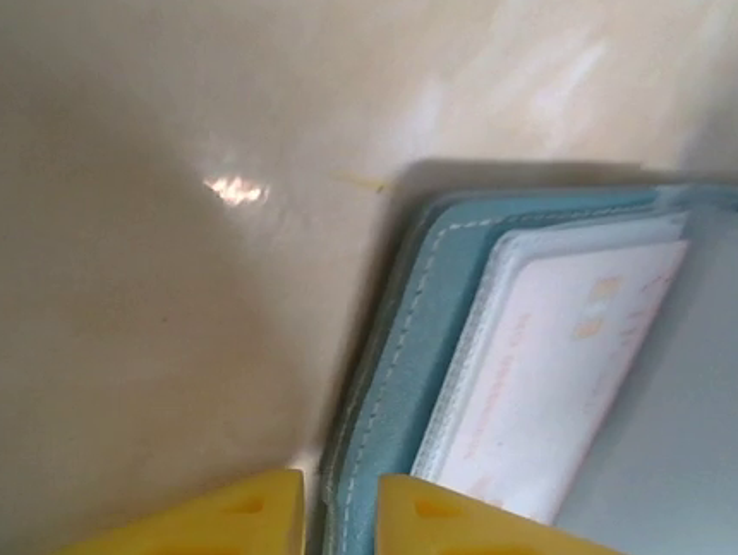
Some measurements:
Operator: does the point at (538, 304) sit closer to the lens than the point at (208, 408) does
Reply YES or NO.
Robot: NO
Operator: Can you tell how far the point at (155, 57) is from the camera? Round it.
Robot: about 5 centimeters
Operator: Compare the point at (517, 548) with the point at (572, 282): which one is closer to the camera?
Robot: the point at (517, 548)
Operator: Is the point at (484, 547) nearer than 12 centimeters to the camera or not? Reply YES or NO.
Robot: YES
